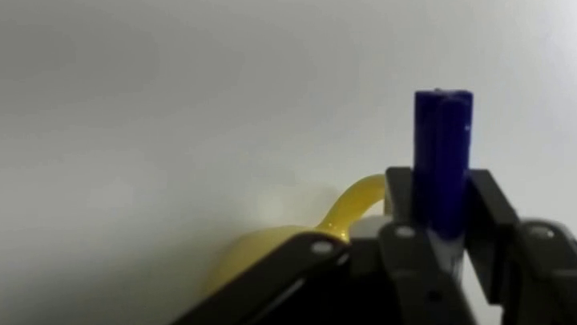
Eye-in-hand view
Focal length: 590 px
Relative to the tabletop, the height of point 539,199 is 0.0 centimetres.
